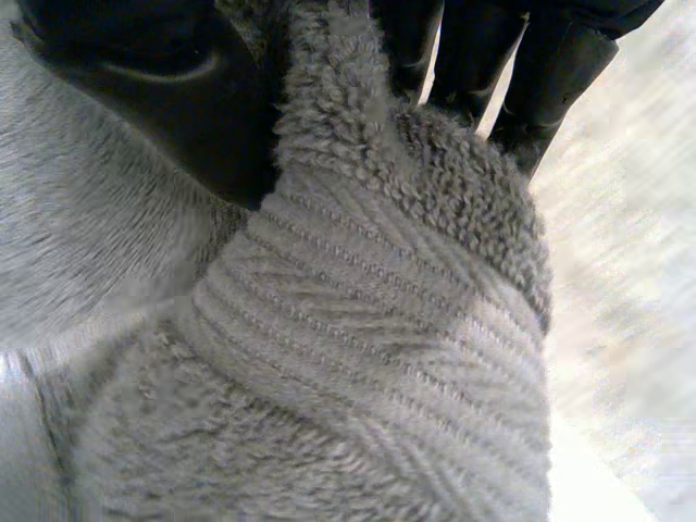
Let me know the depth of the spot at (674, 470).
Roughly 50.9 cm

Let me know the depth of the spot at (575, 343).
Roughly 55.3 cm

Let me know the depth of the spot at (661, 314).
Roughly 49.7 cm

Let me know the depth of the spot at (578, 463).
Roughly 52.1 cm

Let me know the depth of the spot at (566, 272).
Roughly 55.0 cm

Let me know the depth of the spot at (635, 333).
Roughly 51.4 cm

